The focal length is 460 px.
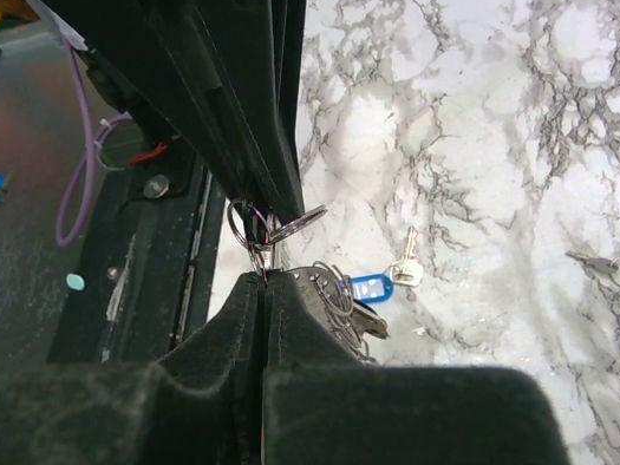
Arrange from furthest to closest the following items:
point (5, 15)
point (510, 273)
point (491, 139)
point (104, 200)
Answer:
point (5, 15) → point (104, 200) → point (491, 139) → point (510, 273)

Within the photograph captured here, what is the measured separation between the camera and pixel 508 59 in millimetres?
456

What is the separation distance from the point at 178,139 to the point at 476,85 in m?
0.317

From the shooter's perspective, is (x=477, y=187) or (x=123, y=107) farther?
(x=123, y=107)

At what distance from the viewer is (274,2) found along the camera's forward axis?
13.2 centimetres

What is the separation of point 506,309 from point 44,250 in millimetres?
455

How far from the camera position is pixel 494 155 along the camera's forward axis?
1.327 feet

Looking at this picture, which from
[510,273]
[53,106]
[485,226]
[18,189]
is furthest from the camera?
[53,106]

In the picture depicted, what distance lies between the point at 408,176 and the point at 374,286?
110 millimetres

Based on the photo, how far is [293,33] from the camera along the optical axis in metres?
0.151

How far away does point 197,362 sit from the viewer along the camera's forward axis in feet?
0.252

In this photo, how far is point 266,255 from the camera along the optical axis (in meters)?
0.146

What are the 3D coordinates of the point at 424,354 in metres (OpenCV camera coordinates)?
(0.081, 0.087, 0.335)

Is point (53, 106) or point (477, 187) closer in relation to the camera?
point (477, 187)

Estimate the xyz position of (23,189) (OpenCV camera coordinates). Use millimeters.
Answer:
(-355, -53, 552)

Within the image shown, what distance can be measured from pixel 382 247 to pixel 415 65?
0.714ft

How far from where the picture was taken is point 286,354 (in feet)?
0.266

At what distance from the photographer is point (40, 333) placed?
0.432 m

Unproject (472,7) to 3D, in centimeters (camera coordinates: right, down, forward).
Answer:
(17.9, -24.8, 50.8)

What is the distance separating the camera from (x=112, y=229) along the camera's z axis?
0.476 metres

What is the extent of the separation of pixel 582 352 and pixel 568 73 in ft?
0.855

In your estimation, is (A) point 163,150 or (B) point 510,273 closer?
(B) point 510,273

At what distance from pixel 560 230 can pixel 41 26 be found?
33.90 inches
